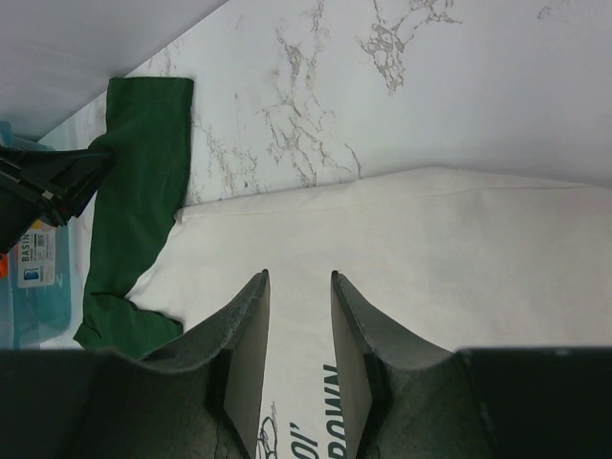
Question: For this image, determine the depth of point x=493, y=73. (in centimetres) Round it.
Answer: About 21 centimetres

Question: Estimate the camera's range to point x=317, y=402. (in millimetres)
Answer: About 294 millimetres

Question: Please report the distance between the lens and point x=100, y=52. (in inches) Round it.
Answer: About 16 inches

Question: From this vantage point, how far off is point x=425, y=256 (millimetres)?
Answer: About 238 millimetres

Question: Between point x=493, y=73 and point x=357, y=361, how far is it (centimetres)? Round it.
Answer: About 20 centimetres

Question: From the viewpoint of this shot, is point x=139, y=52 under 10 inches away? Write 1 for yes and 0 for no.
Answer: 0

